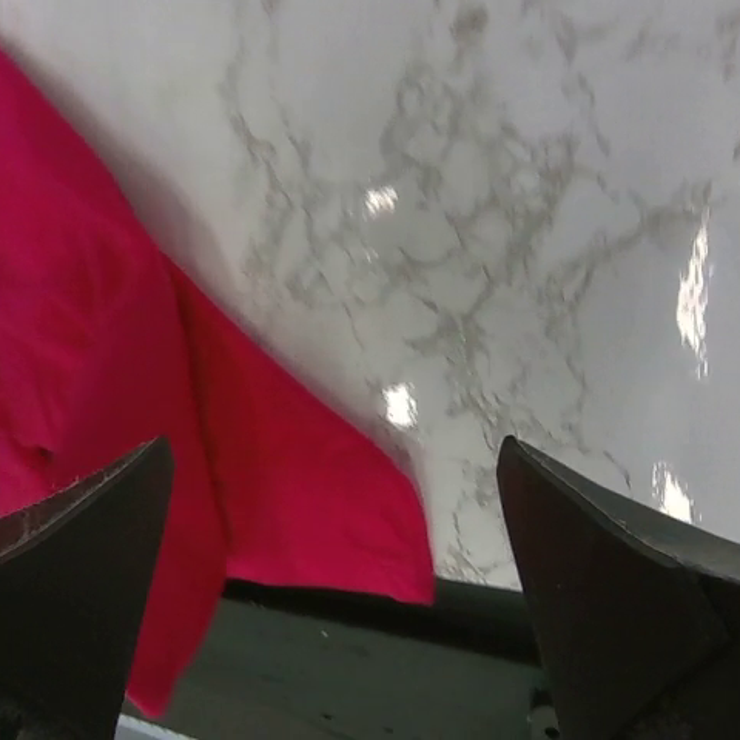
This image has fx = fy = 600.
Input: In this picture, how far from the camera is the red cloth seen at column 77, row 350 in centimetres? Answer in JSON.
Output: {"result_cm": 29.6}
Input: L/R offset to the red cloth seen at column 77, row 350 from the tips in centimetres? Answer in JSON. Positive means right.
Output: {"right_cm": -12.7}
